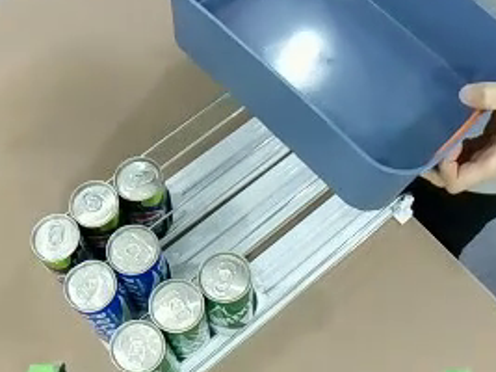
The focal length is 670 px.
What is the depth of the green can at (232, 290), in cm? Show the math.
True size: about 4.5 cm
Opposite edges: (204, 298), (251, 286)
Size in the image = sqrt((251 - 204)^2 + (298 - 286)^2) = 49 px
Distance from the camera = focal length * true size / size in the image = 670 * 4.5 / 49 = 61.5 cm
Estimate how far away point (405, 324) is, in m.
0.737
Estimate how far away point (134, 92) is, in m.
0.882
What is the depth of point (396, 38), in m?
0.656
